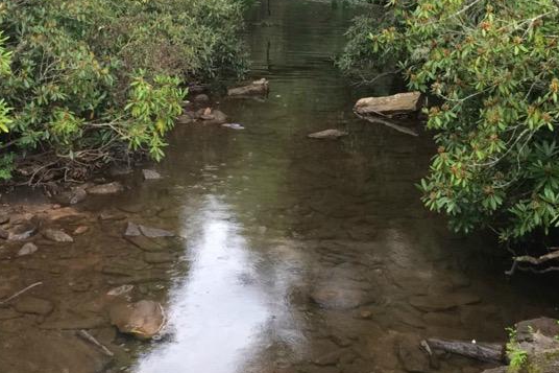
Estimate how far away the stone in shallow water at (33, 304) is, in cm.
689.5
